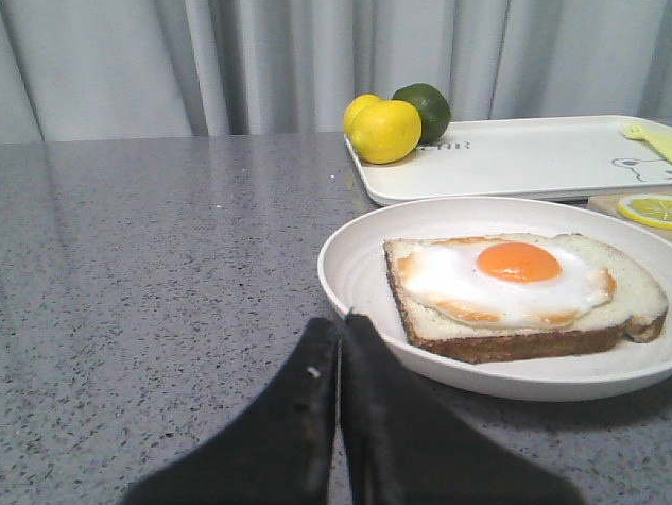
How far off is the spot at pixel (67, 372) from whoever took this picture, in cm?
About 25.2 cm.
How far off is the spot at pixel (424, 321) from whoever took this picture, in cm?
About 24.8 cm.
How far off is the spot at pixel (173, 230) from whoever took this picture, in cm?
About 40.5 cm.
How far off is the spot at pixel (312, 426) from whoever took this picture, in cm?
About 7.5 cm.
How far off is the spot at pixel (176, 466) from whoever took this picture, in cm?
About 6.3 cm.
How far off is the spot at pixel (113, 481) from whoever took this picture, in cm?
About 19.4 cm.
